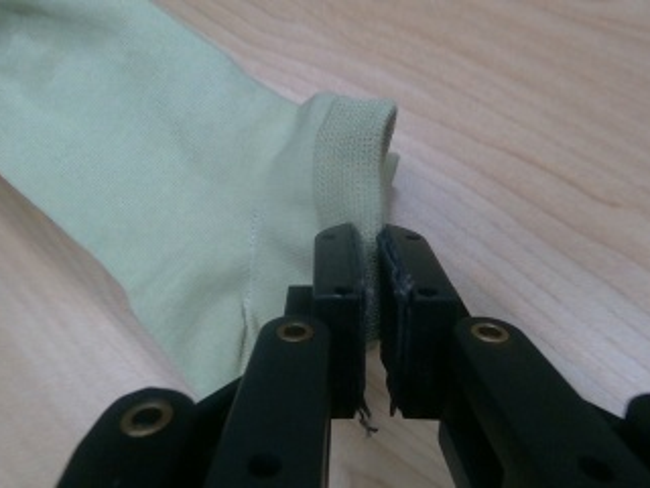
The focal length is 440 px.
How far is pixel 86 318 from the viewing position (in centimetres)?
16.1

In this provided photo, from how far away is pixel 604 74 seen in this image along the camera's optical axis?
0.592ft

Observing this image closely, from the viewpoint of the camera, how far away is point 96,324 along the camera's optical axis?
0.160 m

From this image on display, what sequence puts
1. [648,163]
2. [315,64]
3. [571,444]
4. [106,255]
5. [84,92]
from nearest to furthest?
[571,444]
[106,255]
[84,92]
[648,163]
[315,64]

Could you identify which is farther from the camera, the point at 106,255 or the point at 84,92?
the point at 84,92

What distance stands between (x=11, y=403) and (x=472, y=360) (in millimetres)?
161

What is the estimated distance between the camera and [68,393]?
0.151m

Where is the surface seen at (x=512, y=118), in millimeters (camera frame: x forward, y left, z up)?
(176, -75, 50)

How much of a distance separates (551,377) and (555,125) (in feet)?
0.465

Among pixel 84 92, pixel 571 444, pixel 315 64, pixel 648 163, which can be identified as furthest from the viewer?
pixel 315 64

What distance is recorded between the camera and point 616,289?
148mm

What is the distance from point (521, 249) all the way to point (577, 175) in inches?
1.49

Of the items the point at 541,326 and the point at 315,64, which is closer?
the point at 541,326

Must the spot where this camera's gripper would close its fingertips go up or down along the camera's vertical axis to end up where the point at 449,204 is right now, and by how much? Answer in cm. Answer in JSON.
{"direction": "up", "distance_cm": 2.1}

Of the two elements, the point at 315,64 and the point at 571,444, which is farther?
the point at 315,64

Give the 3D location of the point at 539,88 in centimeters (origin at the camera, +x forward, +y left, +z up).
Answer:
(18.1, -8.8, 6.4)

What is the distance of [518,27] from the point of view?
193 mm

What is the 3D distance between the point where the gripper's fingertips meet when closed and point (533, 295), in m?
0.074

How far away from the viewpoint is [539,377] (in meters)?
0.063

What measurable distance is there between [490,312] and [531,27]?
0.130 metres

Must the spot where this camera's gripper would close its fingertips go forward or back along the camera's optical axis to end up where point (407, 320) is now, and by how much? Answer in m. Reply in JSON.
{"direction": "back", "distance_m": 0.037}

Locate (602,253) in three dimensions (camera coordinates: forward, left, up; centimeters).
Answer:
(15.3, -9.6, -0.3)

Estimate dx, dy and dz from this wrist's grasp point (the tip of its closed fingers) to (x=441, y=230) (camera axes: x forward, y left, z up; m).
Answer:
(0.049, -0.034, 0.011)

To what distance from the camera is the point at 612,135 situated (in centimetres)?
17.0

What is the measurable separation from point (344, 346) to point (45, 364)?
0.133 meters

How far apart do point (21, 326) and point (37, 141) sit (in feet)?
0.228

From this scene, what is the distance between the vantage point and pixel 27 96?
0.488ft
